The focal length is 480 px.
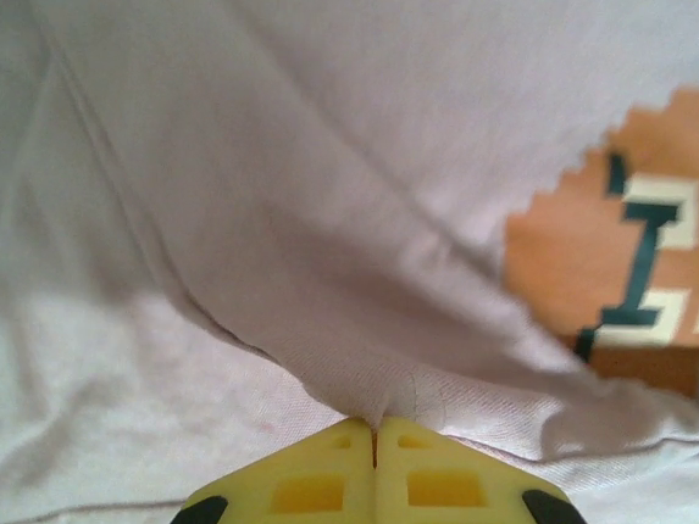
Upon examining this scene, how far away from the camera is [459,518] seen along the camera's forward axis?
58 millimetres

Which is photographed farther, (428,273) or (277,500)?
(428,273)

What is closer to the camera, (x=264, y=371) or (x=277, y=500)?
(x=277, y=500)

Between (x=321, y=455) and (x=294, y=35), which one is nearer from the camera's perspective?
(x=321, y=455)

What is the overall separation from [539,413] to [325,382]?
65 mm

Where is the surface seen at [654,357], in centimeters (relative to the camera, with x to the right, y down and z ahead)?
(10.1, 3.2, 15.2)

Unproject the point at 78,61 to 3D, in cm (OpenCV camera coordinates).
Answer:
(-6.6, -4.9, 11.8)

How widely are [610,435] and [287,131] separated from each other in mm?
128

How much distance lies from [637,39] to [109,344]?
17.1 centimetres

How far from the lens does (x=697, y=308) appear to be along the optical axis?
5.94 inches

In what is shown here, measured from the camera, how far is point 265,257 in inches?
4.99

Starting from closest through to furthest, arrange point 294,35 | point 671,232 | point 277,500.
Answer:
point 277,500, point 294,35, point 671,232

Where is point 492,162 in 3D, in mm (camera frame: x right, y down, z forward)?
(41, -29, 136)

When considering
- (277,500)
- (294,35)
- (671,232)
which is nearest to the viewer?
(277,500)

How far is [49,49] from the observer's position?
0.12 meters

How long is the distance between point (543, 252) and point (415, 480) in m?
0.09

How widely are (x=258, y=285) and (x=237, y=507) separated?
0.07 m

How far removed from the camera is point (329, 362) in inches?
4.60

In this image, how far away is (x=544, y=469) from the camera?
13.5 centimetres

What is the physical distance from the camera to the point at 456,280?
13.3cm

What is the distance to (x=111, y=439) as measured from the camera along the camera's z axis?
5.14 inches

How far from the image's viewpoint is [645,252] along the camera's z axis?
0.475ft
